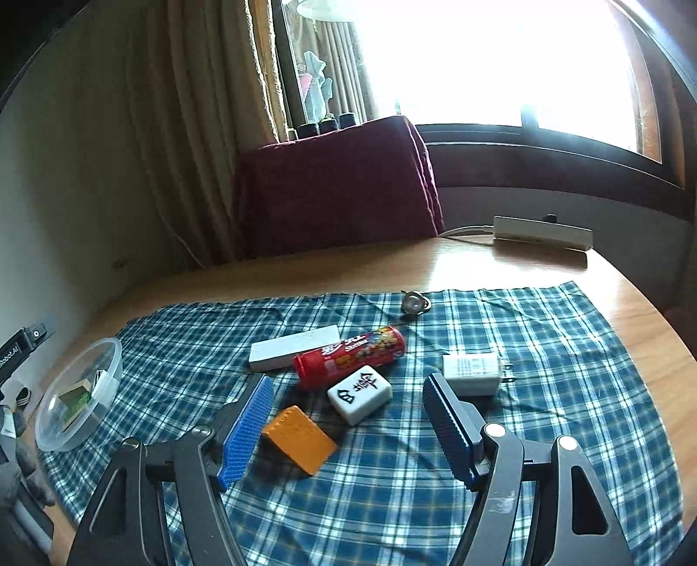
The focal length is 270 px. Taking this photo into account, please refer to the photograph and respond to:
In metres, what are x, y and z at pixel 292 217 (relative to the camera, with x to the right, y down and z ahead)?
(-0.125, -0.194, 0.548)

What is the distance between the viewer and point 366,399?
17.9cm

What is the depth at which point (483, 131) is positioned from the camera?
57.1 cm

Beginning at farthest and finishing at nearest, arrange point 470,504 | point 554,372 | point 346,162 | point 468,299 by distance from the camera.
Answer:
point 346,162 > point 468,299 > point 554,372 > point 470,504

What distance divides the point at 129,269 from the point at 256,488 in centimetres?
82.6

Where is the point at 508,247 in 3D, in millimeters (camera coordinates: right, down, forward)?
(261, -97, 381)

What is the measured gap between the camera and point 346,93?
151.8 cm

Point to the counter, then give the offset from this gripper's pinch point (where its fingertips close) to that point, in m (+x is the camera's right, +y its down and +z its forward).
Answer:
(305,265), offset (-0.079, -0.107, 0.325)

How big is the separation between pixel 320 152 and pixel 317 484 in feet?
1.747

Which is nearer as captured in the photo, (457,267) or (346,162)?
(457,267)

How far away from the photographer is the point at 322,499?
137 millimetres

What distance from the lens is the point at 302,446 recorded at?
16.0 centimetres

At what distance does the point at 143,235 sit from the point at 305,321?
0.757m

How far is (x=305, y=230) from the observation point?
0.550 m

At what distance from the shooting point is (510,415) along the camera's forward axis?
0.518 feet

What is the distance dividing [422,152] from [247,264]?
0.410 meters

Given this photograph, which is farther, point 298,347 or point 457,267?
point 457,267

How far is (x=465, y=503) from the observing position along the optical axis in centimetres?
11.6
